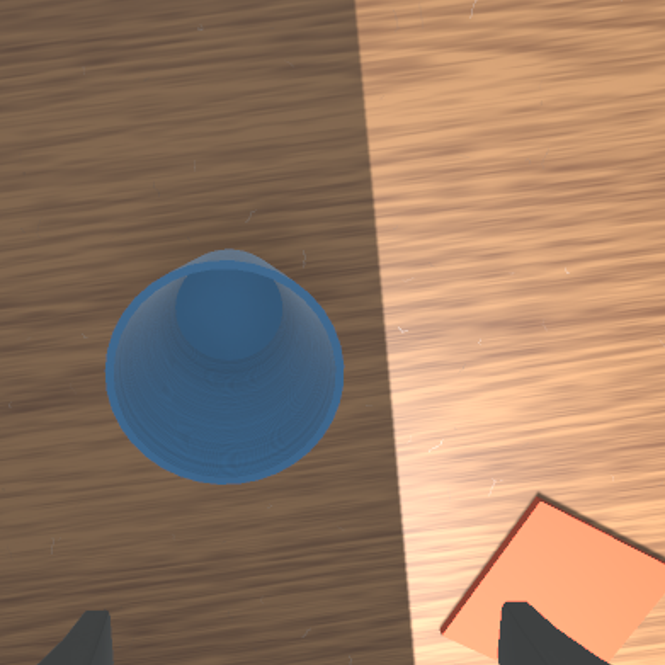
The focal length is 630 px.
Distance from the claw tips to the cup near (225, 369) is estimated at 201 millimetres.
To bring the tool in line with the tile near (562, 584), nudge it right.
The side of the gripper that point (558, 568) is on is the right.
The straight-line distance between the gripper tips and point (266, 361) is 195 millimetres.
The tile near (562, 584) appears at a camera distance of 361 millimetres.
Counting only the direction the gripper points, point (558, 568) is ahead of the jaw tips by 214 millimetres.
